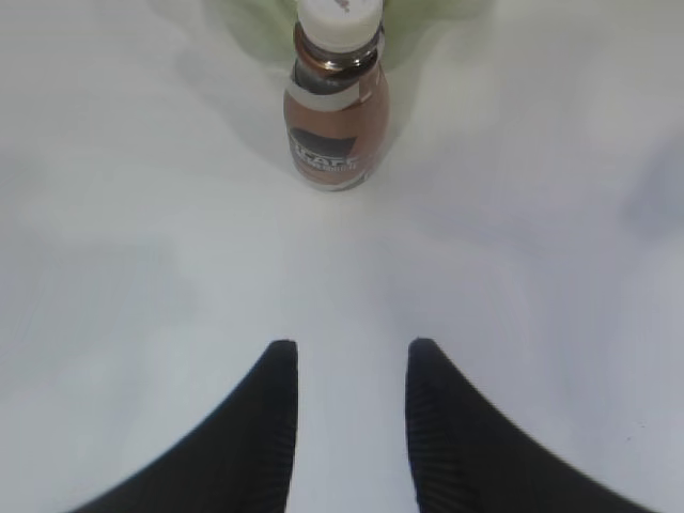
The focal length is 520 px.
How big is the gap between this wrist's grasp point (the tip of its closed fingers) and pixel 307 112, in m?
0.166

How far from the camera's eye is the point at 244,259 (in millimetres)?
341

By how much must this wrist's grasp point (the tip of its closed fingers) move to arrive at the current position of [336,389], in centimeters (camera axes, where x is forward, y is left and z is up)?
(20.5, 0.6, -6.1)

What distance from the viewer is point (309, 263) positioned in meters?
0.342

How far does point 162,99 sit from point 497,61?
0.235 meters

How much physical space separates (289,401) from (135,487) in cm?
3.9

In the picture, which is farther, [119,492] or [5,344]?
[5,344]

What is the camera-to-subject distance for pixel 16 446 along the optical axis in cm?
31.6

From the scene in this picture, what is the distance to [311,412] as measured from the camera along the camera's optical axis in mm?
323

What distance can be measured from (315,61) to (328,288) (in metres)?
0.159

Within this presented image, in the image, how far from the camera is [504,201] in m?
0.352

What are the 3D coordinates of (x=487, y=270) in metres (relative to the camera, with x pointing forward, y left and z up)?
(0.343, -0.094, -0.021)

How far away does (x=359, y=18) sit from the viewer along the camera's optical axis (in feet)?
0.641

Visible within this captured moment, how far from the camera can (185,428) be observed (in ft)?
1.050

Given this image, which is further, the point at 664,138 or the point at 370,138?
the point at 664,138

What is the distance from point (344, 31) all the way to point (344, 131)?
0.070 meters

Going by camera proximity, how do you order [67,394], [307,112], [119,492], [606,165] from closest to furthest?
[119,492] < [307,112] < [67,394] < [606,165]

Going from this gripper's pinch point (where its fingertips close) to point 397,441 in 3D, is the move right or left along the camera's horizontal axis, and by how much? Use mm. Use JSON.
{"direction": "right", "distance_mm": 31}

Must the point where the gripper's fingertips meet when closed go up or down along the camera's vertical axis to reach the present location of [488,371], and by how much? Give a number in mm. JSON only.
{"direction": "down", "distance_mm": 51}

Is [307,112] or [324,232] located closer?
[307,112]

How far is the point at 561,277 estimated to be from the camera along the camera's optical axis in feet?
1.124

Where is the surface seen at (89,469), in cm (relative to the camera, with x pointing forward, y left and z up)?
(31.4, 15.0, -13.7)

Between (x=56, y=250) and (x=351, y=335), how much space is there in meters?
0.197

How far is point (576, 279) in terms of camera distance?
343mm

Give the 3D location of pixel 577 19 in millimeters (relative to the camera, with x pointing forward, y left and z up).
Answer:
(381, -169, 158)

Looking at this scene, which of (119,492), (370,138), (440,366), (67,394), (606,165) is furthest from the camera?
(606,165)

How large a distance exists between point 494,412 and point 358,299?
9.85 inches
